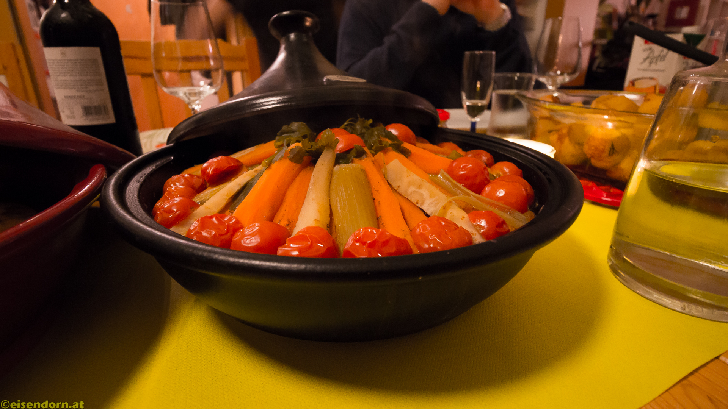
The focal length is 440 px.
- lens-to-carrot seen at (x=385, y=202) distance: 30.9 centimeters
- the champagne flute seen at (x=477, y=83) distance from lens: 72.2 centimeters
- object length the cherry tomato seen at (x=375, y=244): 3.7 centimeters
